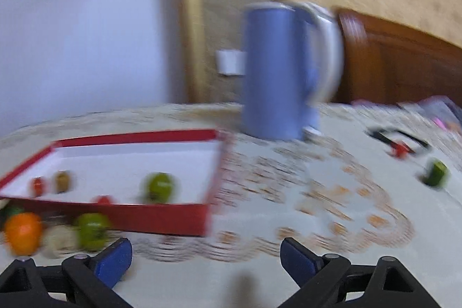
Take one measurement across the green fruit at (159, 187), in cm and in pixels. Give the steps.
Physical size ≈ 2.7 cm
Edges: (147, 187), (174, 188)
Size in the image = √((174 − 147)² + (188 − 187)²) = 27 px
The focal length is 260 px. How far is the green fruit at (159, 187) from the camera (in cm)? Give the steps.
Distance from the camera = focal length × physical size ÷ size in the image = 260 × 2.7 ÷ 27 = 26.0 cm
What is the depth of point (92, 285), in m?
0.070
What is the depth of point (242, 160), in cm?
36.0
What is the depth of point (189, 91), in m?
0.914
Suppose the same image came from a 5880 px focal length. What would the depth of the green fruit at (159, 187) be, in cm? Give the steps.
Distance from the camera = focal length × physical size ÷ size in the image = 5880 × 2.7 ÷ 27 = 588.0 cm
